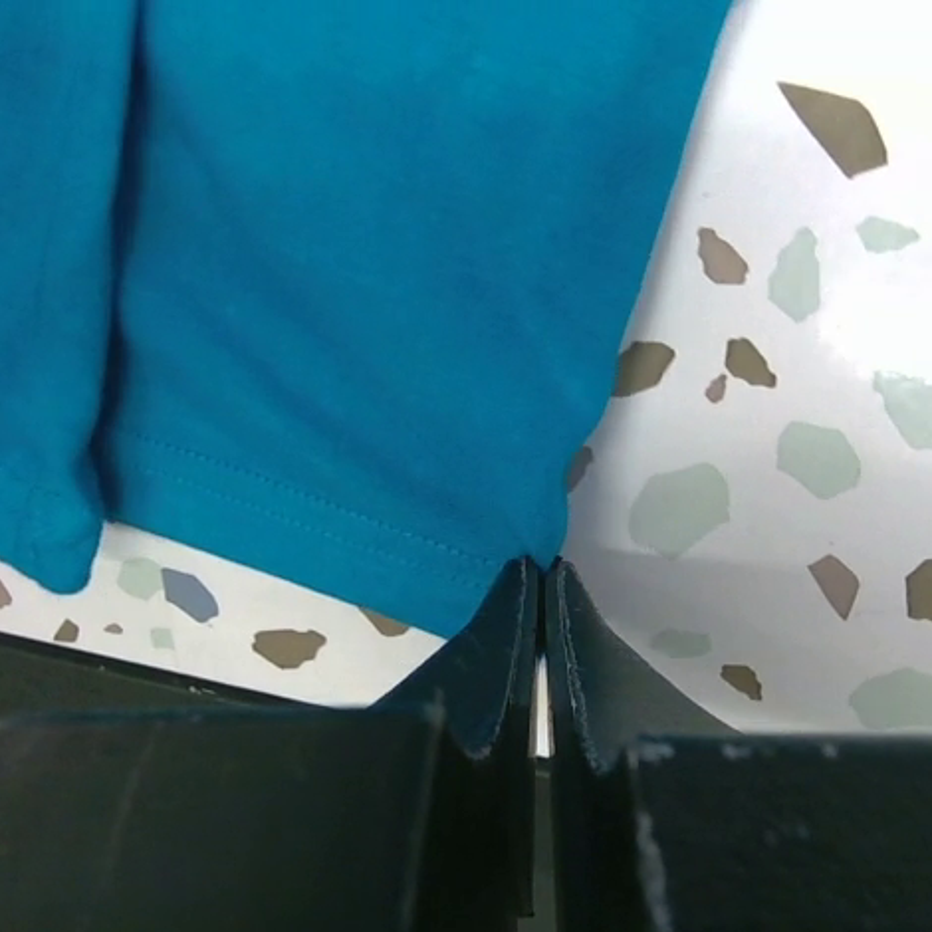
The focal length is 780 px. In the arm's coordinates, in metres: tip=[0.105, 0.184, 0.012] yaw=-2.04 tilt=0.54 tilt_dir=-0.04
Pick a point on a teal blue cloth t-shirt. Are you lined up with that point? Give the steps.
Teal blue cloth t-shirt: pixel (344, 238)
Spot straight below the gripper: (550, 569)
Offset right in the picture ≈ -0.035 m
Offset up in the picture ≈ 0.062 m
Picture right, in the arm's axes = (cos(yaw), sin(yaw)) = (cos(-2.04), sin(-2.04)) = (-0.452, -0.892)
Picture up, in the arm's axes = (-sin(yaw), cos(yaw)) = (0.892, -0.452)
Move = offset right · picture right + offset up · picture up = -0.035 · (-0.452, -0.892) + 0.062 · (0.892, -0.452) = (0.071, 0.003) m
Goal = tip + move = (0.105, 0.184) + (0.071, 0.003) = (0.176, 0.187) m
Distance to move = √(0.071² + 0.003²) = 0.071 m
Lined up (within 0.02 m)? 0.071 ≥ 0.02, so no
